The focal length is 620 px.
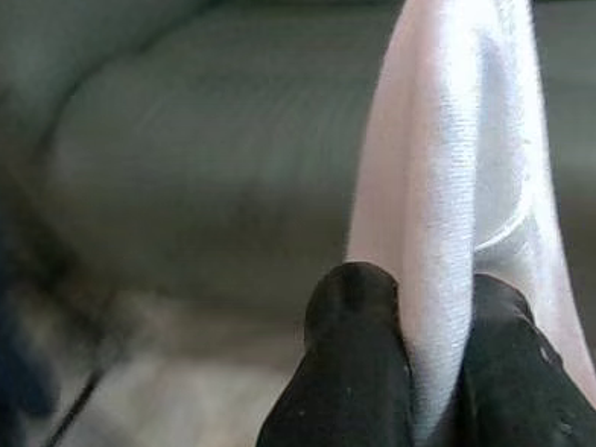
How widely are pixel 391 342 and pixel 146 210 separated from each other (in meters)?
0.834

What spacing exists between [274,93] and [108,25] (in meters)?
0.309

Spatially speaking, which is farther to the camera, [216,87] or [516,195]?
[216,87]

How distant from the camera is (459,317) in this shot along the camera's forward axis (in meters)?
0.065

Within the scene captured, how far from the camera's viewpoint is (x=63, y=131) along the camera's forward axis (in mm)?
896

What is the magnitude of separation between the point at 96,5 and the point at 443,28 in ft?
3.304

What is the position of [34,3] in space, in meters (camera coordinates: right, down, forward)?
(-0.366, -0.306, 0.931)

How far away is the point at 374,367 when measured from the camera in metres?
0.061

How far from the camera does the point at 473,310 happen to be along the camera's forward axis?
6.9 cm

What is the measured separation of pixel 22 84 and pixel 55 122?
6.1cm

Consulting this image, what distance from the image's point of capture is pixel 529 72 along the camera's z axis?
9.0 cm

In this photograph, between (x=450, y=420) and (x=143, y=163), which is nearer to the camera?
(x=450, y=420)

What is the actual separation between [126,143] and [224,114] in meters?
0.137

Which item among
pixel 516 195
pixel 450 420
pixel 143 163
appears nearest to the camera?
pixel 450 420

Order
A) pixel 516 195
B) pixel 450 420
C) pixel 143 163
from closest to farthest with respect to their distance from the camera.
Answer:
pixel 450 420 < pixel 516 195 < pixel 143 163

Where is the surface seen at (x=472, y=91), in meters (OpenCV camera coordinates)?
(0.020, -0.015, 0.071)

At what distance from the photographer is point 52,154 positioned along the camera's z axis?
35.52 inches

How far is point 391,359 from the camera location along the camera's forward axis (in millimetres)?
62

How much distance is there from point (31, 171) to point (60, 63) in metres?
0.160

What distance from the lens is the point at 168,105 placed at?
0.875 meters

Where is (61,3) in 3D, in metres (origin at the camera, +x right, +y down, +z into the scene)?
(-0.336, -0.314, 0.949)

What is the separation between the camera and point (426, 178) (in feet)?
0.226
